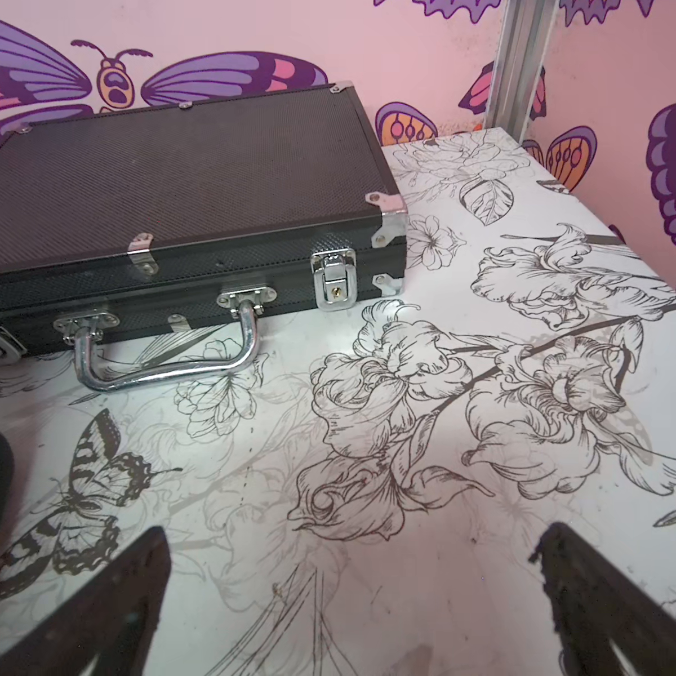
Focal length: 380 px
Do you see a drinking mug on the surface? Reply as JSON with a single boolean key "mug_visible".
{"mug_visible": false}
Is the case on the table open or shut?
It's shut.
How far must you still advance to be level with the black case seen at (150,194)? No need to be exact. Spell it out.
Nineteen centimetres
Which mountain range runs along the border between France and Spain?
The Pyrenees
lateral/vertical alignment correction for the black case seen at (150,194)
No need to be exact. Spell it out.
Left: thirteen centimetres; up: five centimetres
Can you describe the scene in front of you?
A black hard case with silver corners, latches and a metal handle lies on a white surface covered in line drawings of flowers and a butterfly. Behind it is a pink wall decorated with colourful butterflies, with a metal post near the corner. The dark tips of my gripper show at the bottom of the view.
